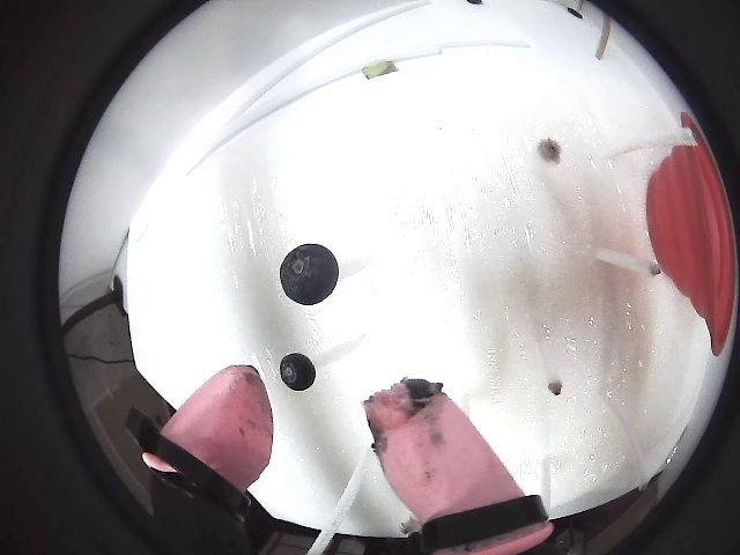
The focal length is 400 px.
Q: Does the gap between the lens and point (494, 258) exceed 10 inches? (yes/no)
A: no
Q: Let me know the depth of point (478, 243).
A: It's about 6.9 inches away.
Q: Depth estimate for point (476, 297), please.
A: Close to 7.0 inches.
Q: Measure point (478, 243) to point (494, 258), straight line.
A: About 0.4 inches apart.
